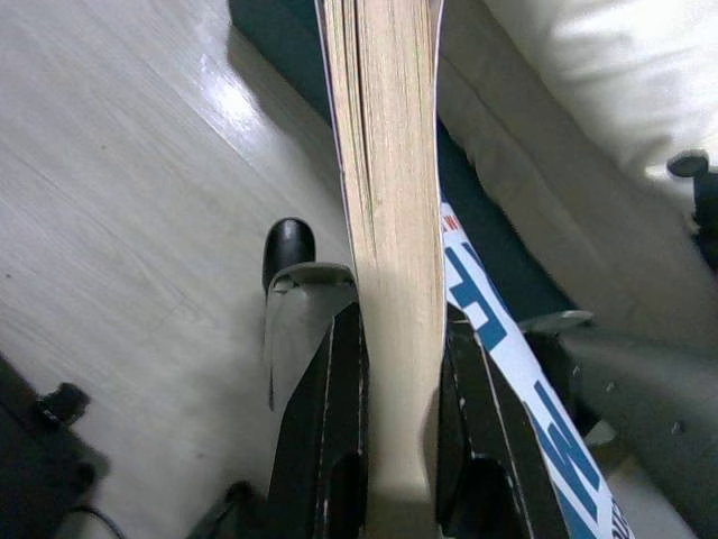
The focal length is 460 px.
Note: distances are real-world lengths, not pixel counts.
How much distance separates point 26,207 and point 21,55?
0.18m

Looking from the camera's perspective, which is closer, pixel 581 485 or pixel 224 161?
pixel 581 485

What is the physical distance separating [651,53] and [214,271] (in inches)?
21.95

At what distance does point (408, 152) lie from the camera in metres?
0.08

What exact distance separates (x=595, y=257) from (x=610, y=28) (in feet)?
0.85

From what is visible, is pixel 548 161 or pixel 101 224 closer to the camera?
pixel 548 161

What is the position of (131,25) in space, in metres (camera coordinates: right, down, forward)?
(-0.297, -0.312, 0.580)

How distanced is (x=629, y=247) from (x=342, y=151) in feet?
1.30

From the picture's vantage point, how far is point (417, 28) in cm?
7.8

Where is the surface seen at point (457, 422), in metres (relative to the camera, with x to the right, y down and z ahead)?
(0.014, 0.024, 0.070)

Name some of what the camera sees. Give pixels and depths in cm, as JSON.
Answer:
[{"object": "book", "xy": [387, 167], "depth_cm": 7.8}]

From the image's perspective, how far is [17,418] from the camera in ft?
1.77

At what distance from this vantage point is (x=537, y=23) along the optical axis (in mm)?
249

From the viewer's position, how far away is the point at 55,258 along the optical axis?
590 mm

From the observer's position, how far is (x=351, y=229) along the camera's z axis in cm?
7.8

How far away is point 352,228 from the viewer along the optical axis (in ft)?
0.26

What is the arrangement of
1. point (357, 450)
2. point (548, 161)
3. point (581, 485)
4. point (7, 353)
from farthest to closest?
point (7, 353)
point (548, 161)
point (581, 485)
point (357, 450)

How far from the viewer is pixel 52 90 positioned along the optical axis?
1.835 feet
